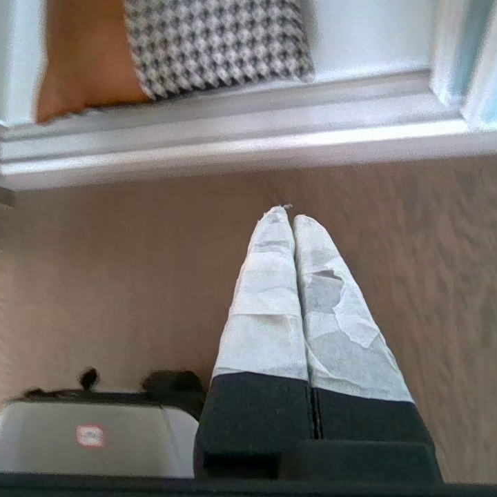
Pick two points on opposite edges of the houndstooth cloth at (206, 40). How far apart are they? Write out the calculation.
Real size ≈ 23.7 cm
Edges: (131, 51), (301, 28)
Apparent size = √((301 - 131)² + (51 - 28)²) = 172 px
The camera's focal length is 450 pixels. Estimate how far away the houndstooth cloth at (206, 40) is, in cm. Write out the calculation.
Distance = focal length · real size / apparent size = 450 · 23.7 / 172 = 62.0 cm
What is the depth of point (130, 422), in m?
0.487
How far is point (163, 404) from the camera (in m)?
0.482
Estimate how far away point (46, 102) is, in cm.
68.9
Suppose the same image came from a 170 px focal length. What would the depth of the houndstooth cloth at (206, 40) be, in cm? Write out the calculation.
Distance = focal length · real size / apparent size = 170 · 23.7 / 172 = 23.4 cm
